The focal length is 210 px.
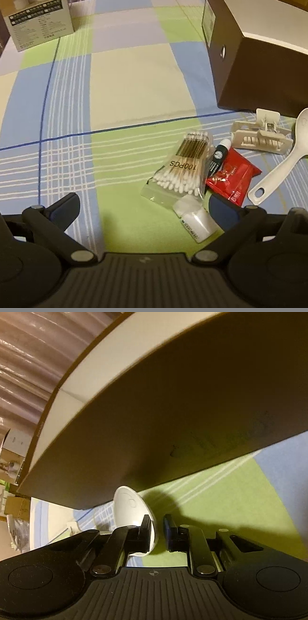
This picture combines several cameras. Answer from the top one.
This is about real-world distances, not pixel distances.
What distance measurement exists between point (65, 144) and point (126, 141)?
79 mm

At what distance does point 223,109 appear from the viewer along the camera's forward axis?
0.294 meters

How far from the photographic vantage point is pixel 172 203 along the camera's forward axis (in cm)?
21.9

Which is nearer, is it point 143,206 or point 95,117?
point 143,206

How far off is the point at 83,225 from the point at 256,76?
269 mm

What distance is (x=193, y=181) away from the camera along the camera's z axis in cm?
20.7

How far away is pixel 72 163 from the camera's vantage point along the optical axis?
0.810 ft

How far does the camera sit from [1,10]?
0.249 metres

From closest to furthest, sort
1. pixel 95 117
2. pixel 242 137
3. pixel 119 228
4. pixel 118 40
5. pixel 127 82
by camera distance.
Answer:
pixel 119 228 < pixel 242 137 < pixel 95 117 < pixel 127 82 < pixel 118 40

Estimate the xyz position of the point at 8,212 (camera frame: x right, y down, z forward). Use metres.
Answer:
(-0.180, 0.075, 0.212)

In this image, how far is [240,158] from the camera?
0.240 m

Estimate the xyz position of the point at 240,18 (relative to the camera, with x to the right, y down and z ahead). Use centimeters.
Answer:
(19.3, -29.4, 36.7)

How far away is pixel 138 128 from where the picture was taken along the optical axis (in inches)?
10.77

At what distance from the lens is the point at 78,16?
1.357ft

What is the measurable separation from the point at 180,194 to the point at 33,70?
0.332 m

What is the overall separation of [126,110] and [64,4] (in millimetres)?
264

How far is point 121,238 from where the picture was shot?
8.23 inches

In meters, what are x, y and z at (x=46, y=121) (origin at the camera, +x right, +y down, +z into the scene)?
(-0.153, -0.046, 0.273)

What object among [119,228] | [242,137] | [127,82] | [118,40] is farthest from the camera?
[118,40]

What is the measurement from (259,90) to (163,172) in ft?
0.559

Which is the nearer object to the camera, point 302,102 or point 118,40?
point 302,102

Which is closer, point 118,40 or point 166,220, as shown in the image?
point 166,220

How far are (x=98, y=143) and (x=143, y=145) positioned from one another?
58 millimetres
